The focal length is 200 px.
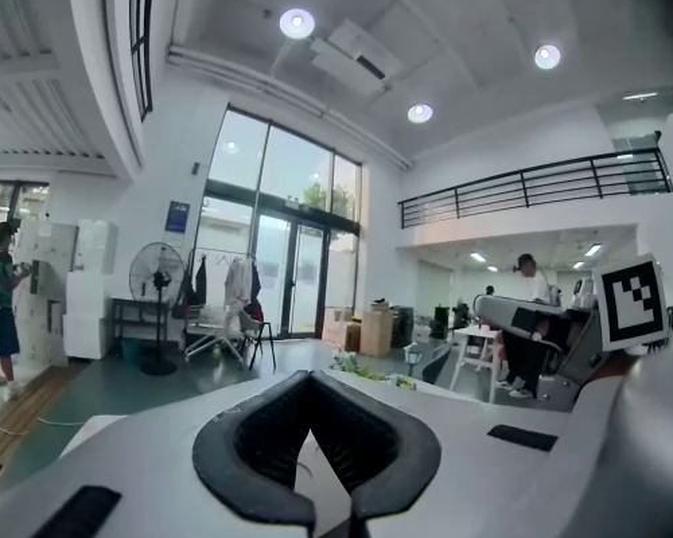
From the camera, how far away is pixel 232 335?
2.550 metres

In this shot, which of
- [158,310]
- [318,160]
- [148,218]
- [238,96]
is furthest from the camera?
[318,160]

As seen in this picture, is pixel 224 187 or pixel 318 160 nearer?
pixel 224 187

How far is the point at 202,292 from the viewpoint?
2.542 m

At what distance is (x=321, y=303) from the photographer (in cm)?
444.3

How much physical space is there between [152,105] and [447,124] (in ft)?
21.589

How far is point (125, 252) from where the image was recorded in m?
1.935

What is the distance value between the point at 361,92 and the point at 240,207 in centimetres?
361.3

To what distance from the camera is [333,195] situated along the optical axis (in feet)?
15.749

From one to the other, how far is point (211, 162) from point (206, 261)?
1792 millimetres

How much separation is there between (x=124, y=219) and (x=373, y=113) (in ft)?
19.961

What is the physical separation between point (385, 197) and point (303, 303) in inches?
144.53

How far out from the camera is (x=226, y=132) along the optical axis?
312.4cm

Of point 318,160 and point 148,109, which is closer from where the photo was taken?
point 148,109

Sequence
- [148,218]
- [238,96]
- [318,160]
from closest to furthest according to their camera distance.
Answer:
[148,218], [238,96], [318,160]

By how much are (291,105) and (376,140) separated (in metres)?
2.288

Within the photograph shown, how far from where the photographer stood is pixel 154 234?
2.210m

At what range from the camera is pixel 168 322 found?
7.457 ft

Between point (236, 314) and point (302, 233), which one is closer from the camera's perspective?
point (236, 314)

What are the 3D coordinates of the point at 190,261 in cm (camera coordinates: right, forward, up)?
(-216.9, 257.0, 11.9)

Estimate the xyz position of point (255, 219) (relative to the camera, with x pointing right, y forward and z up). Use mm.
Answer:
(-1479, 3492, 920)

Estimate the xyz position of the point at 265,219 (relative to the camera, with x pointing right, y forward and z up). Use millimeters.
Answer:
(-1331, 3670, 952)

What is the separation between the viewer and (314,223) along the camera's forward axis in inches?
173.24
